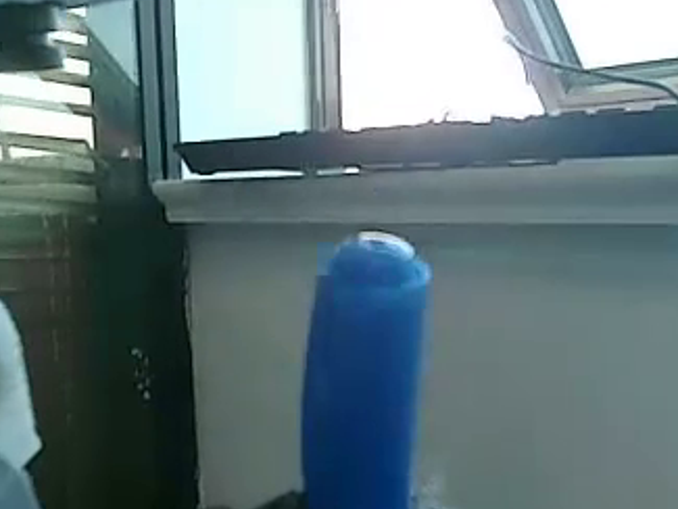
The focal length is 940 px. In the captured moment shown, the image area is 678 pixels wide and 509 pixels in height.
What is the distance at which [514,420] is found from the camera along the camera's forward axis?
507 millimetres

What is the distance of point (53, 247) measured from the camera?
67.5 cm

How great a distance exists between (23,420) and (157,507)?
59.2cm

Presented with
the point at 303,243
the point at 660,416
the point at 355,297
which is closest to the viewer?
the point at 355,297

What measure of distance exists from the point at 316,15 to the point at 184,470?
1.241 ft

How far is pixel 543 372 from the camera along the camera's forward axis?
0.492 metres

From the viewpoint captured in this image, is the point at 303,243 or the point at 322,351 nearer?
the point at 322,351

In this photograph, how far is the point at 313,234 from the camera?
606mm

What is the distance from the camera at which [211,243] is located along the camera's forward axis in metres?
0.683

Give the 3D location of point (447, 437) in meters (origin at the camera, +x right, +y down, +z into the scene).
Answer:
(0.063, 0.107, 0.541)

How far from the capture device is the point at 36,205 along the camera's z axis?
0.675 m

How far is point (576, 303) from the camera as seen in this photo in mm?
475

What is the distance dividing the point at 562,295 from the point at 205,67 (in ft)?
1.254

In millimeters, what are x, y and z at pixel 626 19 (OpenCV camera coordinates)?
(249, -202, 825)

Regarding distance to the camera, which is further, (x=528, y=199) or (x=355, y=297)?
(x=528, y=199)

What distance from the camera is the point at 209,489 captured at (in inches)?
27.87

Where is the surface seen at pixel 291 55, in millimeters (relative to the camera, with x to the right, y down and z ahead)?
(-38, -161, 788)

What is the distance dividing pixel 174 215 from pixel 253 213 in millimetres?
89

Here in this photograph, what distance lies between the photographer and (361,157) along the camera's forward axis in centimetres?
54.7

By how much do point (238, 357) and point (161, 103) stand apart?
0.199 metres

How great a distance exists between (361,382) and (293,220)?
49.5cm

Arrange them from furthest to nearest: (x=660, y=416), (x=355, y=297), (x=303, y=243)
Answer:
1. (x=303, y=243)
2. (x=660, y=416)
3. (x=355, y=297)
